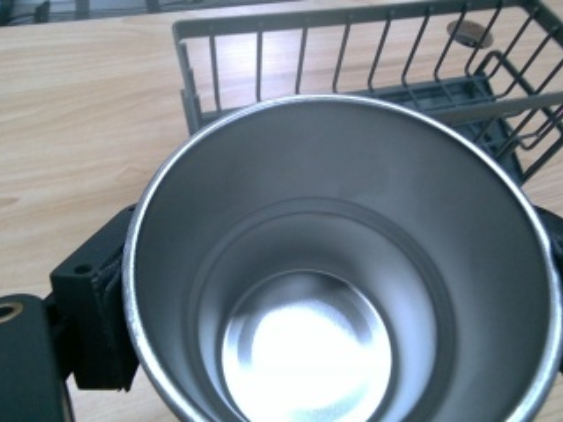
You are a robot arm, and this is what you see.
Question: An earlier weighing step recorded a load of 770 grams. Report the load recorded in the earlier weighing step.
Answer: The recorded load was 770 grams.

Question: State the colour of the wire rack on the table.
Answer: The wire rack is dark grey.

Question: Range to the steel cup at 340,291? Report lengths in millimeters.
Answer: 129

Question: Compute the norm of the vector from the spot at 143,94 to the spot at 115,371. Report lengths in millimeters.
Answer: 284

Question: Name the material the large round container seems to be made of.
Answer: Metal, likely stainless steel.

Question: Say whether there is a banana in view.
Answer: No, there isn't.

